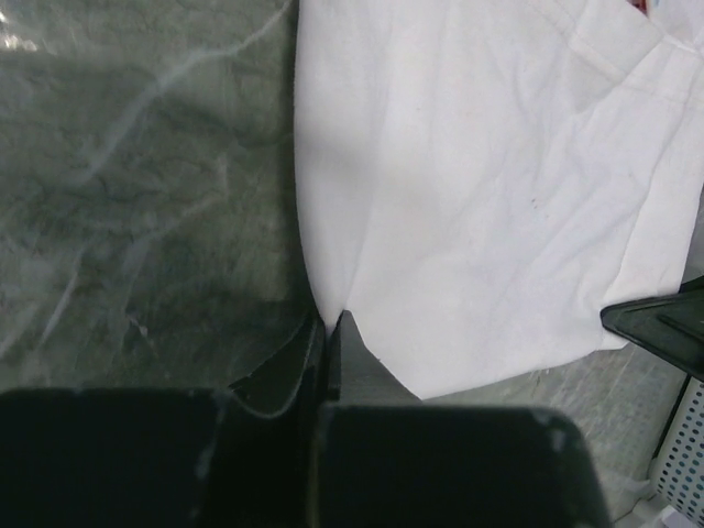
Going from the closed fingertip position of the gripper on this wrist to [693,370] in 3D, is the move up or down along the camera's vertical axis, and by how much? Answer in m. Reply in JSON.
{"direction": "down", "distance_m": 0.050}

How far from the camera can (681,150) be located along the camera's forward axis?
0.287m

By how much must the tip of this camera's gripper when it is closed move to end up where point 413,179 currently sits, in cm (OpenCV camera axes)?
(3.0, -5.1, 1.4)

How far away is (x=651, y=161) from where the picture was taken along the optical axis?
0.877ft

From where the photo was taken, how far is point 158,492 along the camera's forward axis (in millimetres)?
29

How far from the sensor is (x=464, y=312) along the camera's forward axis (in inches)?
7.89

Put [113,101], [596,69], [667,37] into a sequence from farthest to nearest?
[667,37]
[596,69]
[113,101]

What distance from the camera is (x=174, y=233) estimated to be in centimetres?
12.1

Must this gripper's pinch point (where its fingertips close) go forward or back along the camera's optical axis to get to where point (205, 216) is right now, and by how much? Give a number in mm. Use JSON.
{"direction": "back", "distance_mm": 25}

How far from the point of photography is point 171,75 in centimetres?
10.9

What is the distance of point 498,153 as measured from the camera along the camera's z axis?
0.187 meters

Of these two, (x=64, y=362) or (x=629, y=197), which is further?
(x=629, y=197)

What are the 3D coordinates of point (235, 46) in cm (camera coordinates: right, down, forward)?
(-3.1, -6.0, 11.6)

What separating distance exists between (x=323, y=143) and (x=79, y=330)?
3.44 inches

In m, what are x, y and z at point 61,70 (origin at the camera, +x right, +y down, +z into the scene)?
(-0.065, -0.044, 0.096)

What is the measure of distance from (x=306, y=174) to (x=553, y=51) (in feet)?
0.449

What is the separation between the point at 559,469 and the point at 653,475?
70.8cm

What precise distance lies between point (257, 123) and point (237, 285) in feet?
0.164

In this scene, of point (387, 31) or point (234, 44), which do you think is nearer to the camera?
point (234, 44)

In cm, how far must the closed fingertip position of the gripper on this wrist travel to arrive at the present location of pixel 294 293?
1.6

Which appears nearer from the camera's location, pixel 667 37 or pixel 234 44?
pixel 234 44

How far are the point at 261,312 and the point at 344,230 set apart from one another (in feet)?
0.131

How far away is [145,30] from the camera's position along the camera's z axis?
10.3 centimetres

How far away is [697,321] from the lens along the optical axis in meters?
0.283

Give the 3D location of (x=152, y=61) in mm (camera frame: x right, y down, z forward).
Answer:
(-49, -51, 106)

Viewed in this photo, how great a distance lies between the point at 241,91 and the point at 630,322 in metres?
0.295

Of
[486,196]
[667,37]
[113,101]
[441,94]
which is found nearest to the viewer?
[113,101]
